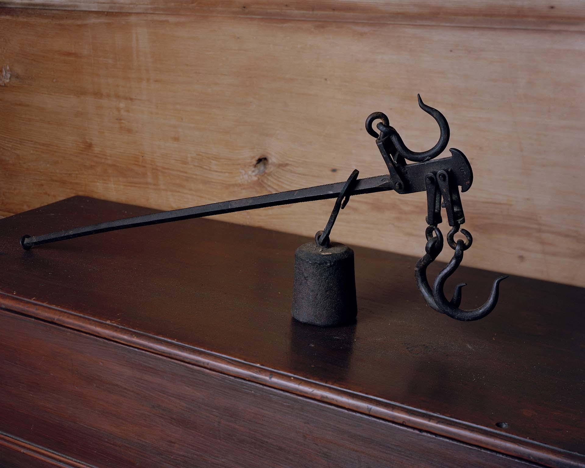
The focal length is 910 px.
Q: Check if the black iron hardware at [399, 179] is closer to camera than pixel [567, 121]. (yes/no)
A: yes
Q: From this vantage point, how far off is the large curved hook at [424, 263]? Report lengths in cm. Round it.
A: The depth is 113cm.
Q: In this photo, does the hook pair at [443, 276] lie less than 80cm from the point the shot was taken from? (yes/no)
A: no
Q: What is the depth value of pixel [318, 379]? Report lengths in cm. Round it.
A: That's 110cm.
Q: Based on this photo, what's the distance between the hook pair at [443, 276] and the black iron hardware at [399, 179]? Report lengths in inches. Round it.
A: It's about 5in.
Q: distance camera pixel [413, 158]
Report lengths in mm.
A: Pixel [413, 158] sits about 1120mm away.
